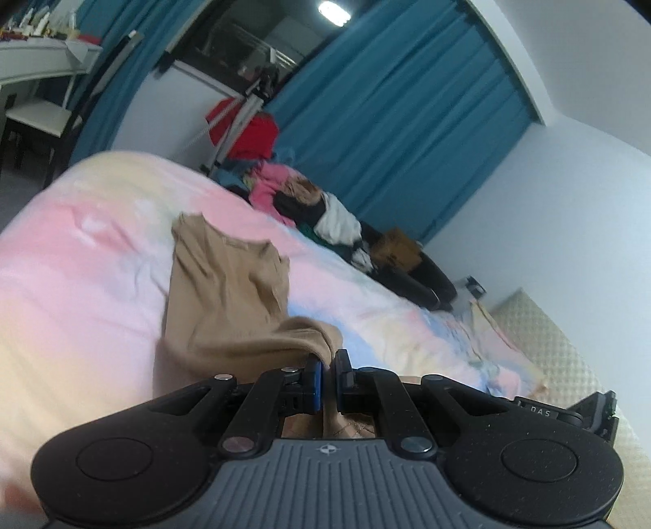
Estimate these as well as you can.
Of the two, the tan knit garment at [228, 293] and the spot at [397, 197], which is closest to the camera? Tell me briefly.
Going with the tan knit garment at [228, 293].
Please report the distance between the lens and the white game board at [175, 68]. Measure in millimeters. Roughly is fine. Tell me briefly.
There isn't a white game board in this view.
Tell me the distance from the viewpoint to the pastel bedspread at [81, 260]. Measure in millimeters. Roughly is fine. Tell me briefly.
It's 342mm away.
